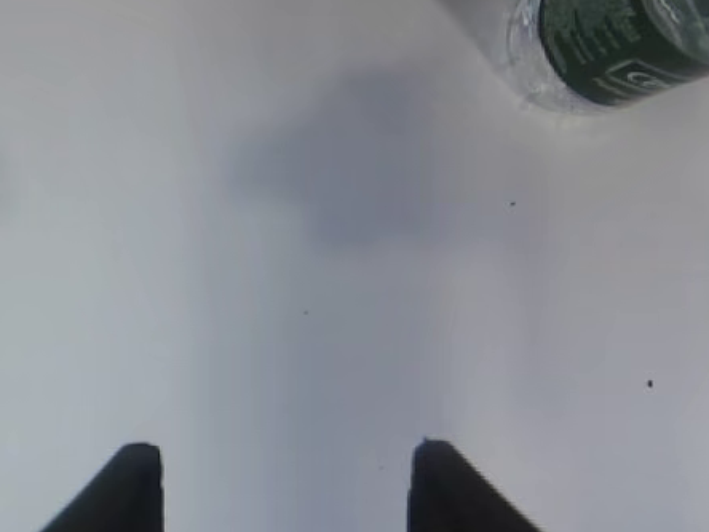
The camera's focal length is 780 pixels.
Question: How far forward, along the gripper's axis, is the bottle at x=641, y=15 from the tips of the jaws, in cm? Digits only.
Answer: 14.9

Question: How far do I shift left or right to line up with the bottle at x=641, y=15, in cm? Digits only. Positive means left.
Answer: -10.6

